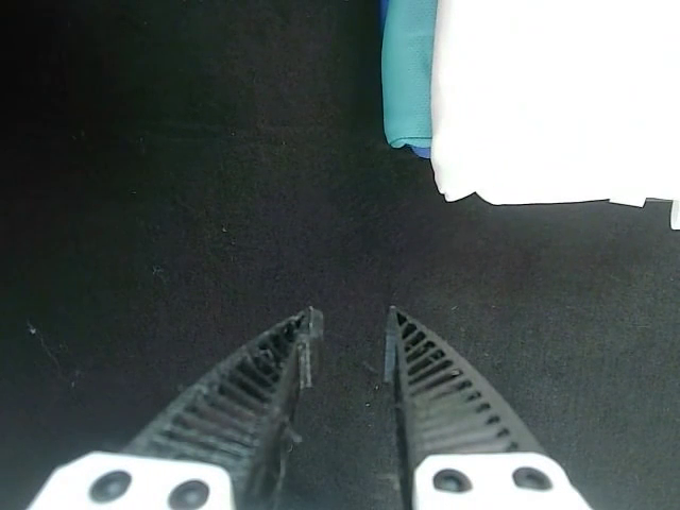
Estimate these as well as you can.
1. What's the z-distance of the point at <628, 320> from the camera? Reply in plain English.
The scene depth at the point at <628, 320> is 252mm.
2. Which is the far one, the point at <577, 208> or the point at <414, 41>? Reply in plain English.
Comparing how far the point at <577, 208> and the point at <414, 41> are from the camera, the farther is the point at <577, 208>.
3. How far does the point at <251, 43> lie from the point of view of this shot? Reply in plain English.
The distance between the lens and the point at <251, 43> is 238mm.
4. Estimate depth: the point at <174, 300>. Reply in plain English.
The camera is separated from the point at <174, 300> by 254mm.
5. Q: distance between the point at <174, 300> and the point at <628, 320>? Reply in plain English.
The distance from the point at <174, 300> to the point at <628, 320> is 237mm.
